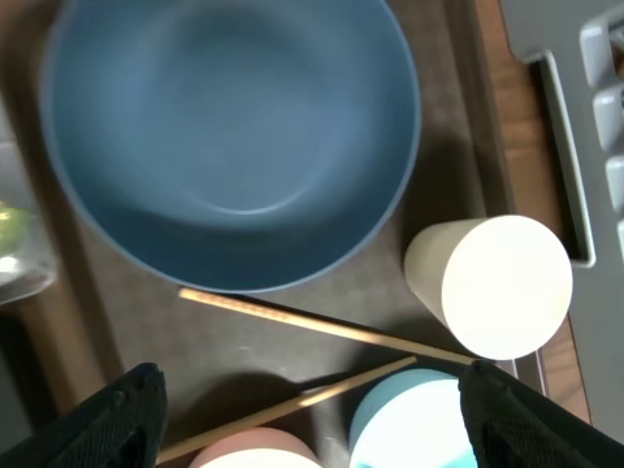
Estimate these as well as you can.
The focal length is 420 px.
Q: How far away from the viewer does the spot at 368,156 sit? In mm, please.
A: 272 mm
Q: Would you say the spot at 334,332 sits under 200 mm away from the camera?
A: no
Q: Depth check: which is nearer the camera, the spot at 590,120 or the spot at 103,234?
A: the spot at 103,234
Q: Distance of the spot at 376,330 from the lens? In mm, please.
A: 303 mm
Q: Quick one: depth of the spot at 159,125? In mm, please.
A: 265 mm
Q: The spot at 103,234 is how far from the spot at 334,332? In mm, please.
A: 160 mm
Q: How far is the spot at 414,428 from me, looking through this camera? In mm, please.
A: 267 mm
